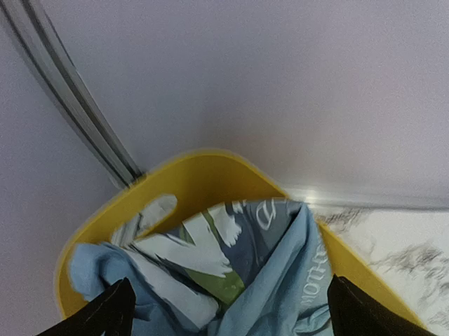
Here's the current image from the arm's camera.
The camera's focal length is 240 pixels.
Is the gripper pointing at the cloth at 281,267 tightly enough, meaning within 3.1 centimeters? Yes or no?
no
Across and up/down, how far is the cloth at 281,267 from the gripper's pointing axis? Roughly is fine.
right by 0.03 meters, down by 0.03 meters
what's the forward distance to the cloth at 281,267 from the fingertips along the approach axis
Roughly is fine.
0.04 meters
